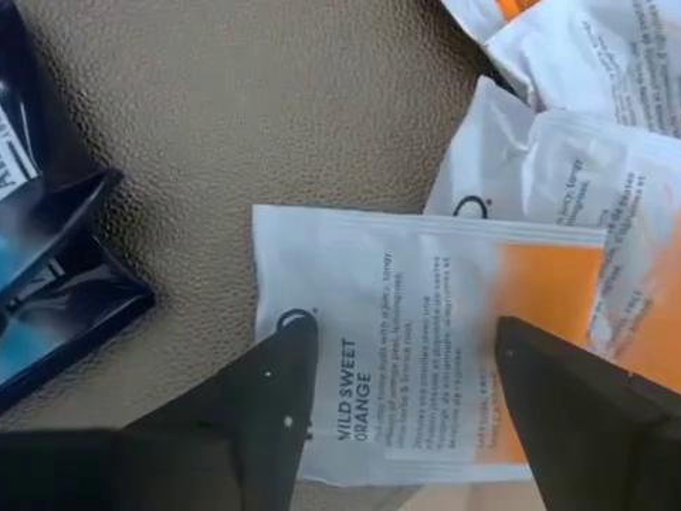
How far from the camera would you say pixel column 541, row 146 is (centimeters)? 9.5
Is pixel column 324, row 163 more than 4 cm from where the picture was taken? Yep.
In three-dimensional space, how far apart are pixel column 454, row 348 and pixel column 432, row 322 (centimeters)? 0.8
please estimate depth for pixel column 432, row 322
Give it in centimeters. 10.1
